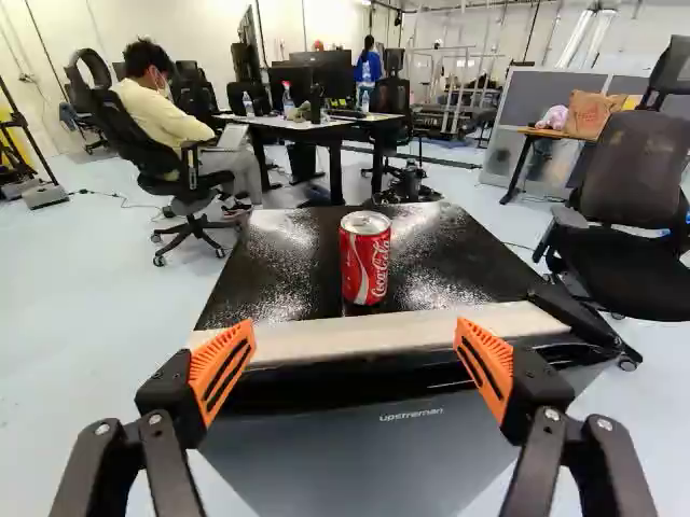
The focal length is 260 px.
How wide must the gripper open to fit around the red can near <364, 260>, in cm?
The span of the red can near <364, 260> from edge to edge is 5.4 centimetres.
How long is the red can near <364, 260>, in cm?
Along its longest axis, the red can near <364, 260> measures 11.1 centimetres.
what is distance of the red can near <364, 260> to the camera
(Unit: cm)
From where the picture was taken, the red can near <364, 260> is about 27.5 centimetres away.
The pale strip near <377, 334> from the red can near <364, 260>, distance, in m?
The estimated distance from the red can near <364, 260> to the pale strip near <377, 334> is 0.081 metres.
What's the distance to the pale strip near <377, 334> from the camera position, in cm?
The z-distance from the camera to the pale strip near <377, 334> is 27.5 centimetres.
